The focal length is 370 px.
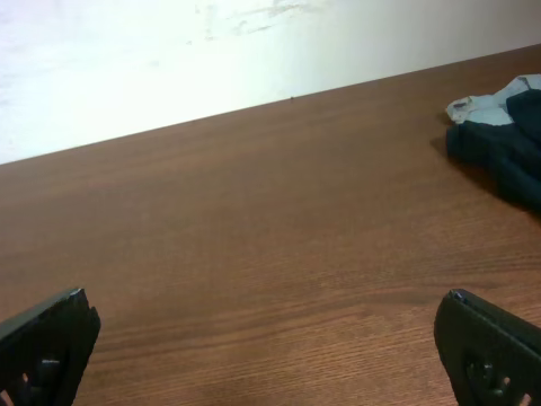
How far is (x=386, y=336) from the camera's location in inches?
9.87

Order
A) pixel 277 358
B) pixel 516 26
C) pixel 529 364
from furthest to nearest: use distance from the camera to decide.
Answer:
1. pixel 516 26
2. pixel 277 358
3. pixel 529 364

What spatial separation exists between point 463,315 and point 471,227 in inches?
10.37

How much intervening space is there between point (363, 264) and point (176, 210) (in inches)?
8.49

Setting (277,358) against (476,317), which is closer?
(476,317)

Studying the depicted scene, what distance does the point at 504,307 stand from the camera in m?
0.253

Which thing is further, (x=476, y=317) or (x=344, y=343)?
(x=344, y=343)

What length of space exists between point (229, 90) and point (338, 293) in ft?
1.336

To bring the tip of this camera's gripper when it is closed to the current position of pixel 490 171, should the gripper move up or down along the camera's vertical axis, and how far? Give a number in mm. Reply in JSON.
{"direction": "up", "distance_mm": 65}

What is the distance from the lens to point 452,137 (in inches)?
15.65

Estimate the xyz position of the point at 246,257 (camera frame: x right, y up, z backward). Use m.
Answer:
(-0.022, -0.050, -0.333)

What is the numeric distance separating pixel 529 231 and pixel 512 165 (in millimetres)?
59

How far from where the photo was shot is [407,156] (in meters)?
0.416

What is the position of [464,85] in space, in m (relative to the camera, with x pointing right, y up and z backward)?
(0.284, 0.173, -0.537)

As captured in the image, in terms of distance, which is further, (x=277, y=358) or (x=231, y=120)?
(x=231, y=120)

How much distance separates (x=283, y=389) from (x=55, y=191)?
0.422 metres

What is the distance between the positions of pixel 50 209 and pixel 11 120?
20.9 cm

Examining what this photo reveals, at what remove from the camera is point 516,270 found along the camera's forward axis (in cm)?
27.5

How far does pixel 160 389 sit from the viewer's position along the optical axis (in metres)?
0.247

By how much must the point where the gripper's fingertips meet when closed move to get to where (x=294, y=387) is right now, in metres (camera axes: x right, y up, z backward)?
(0.017, -0.083, -0.139)

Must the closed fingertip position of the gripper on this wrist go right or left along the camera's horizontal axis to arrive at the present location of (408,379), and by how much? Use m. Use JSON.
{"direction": "right", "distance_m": 0.087}

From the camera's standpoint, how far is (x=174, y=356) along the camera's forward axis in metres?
0.264

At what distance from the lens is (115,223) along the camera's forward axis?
1.338 ft

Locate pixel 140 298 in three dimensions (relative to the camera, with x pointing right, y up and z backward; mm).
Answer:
(-113, -82, -314)

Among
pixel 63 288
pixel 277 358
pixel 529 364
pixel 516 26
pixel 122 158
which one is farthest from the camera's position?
pixel 516 26

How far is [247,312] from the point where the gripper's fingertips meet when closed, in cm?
19.7

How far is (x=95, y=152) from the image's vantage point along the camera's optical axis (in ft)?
1.864
